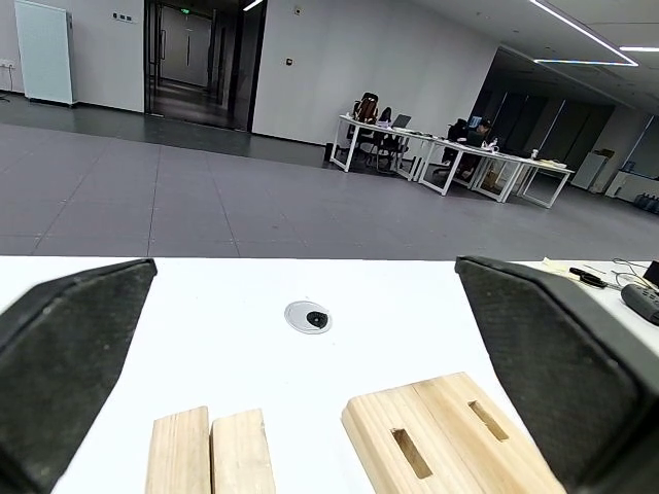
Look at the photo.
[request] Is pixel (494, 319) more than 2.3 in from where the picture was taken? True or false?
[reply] True
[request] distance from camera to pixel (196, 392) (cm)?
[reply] The depth is 26.4 cm.
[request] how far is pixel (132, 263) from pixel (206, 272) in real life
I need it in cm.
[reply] About 36.0 cm, straight-line.
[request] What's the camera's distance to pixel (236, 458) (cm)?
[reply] The camera is 21.2 cm from pixel (236, 458).
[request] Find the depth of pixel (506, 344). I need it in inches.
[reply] 2.9 in.
